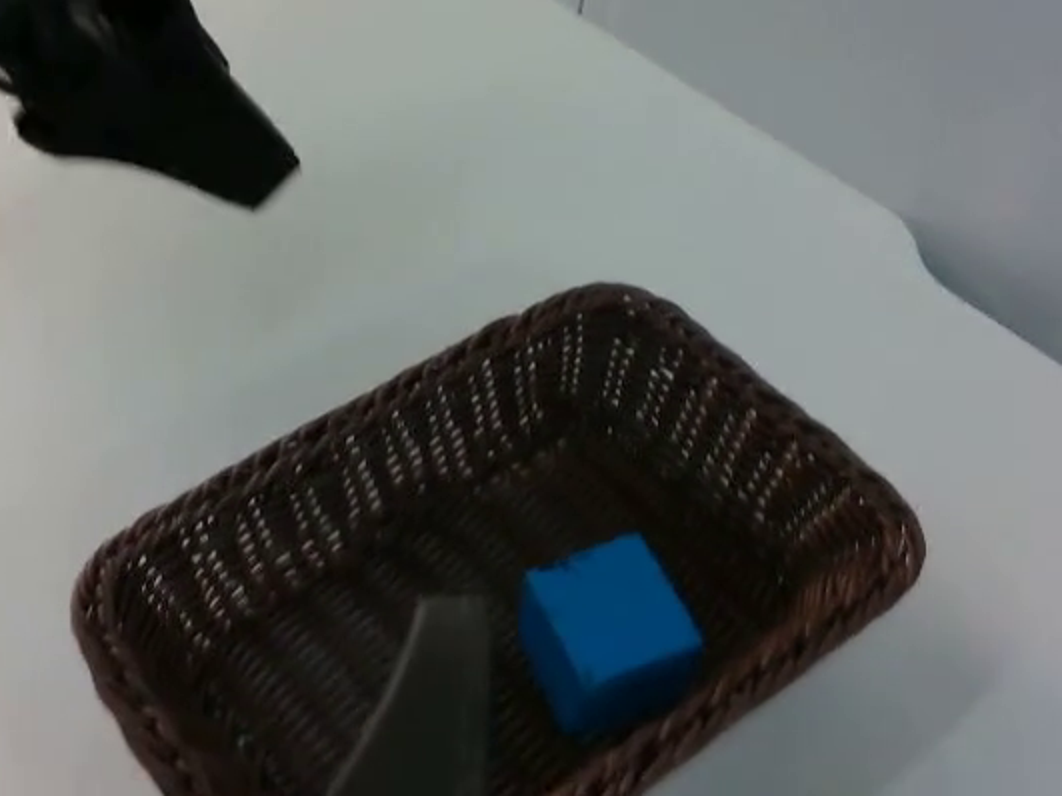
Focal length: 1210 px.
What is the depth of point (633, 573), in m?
0.47
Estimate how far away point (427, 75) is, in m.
0.80
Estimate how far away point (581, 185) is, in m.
0.72
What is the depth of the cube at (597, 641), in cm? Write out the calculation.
Physical size ≈ 6.7 cm
Endpoints: (533, 672), (682, 601)
Size in the image = sqrt((682 - 533)^2 + (672 - 601)^2) = 165 px
Distance from the camera = focal length * physical size / size in the image = 1210 * 6.7 / 165 = 49.1 cm
